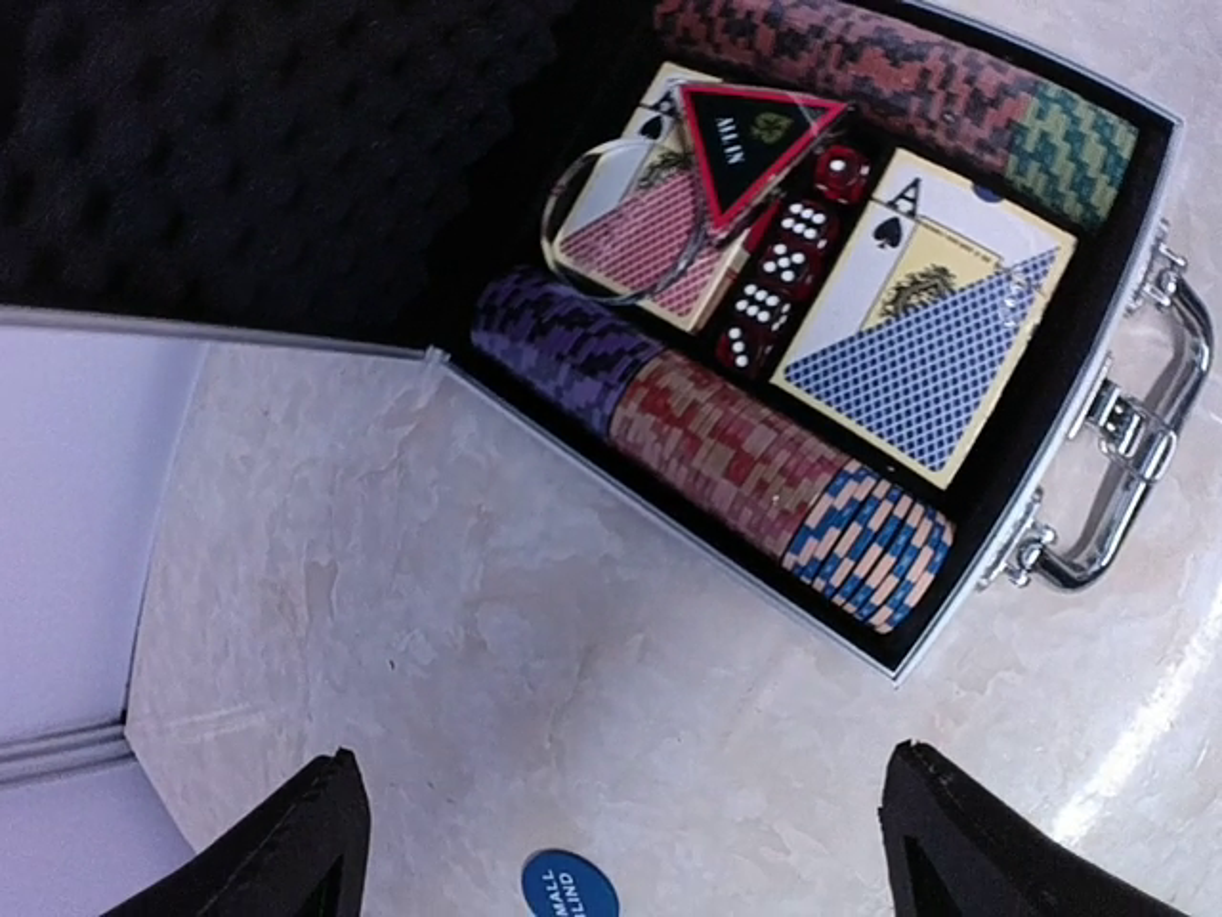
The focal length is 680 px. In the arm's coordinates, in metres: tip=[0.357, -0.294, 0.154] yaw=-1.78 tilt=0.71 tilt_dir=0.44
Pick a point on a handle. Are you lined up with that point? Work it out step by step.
Handle: at (1138, 430)
Spot straight below the gripper: (811, 634)
Offset right in the image: about 0.113 m
Offset up in the image: about 0.062 m
Image right, in the arm's axes = (cos(yaw), sin(yaw)) = (cos(-1.78), sin(-1.78)) = (-0.208, -0.978)
Image up, in the arm's axes = (-sin(yaw), cos(yaw)) = (0.978, -0.208)
Move = offset right * image right + offset up * image up = 0.113 * (-0.208, -0.978) + 0.062 * (0.978, -0.208) = (0.037, -0.123) m
New position = tip + move = (0.357, -0.294) + (0.037, -0.123) = (0.394, -0.417) m
Length of the move = sqrt(0.037^2 + (-0.123)^2) = 0.128 m
Lined up (within 0.02 m)? 0.128 >= 0.02, so no
